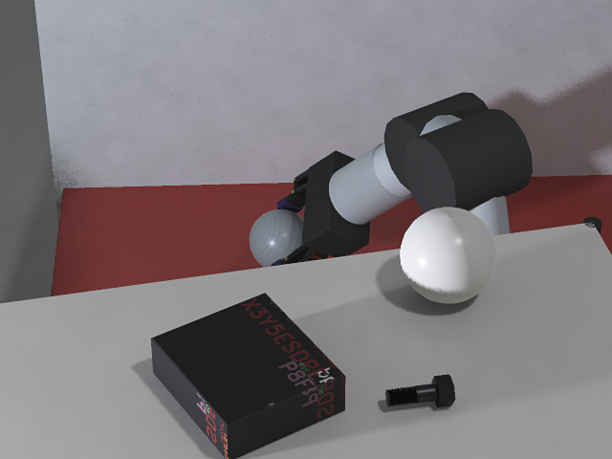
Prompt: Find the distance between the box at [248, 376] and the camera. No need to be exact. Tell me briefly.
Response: Depth: 3 ft.

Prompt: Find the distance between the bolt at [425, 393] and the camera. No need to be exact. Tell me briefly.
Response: Depth: 3 ft.

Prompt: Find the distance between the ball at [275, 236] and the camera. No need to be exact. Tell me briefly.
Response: Depth: 6 ft.

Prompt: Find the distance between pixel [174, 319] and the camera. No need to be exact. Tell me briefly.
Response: Depth: 3 ft.

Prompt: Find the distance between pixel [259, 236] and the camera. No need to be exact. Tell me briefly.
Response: Depth: 6 ft.

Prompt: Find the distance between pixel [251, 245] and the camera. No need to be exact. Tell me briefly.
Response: Depth: 6 ft.

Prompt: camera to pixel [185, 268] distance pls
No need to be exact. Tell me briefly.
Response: 7 ft.

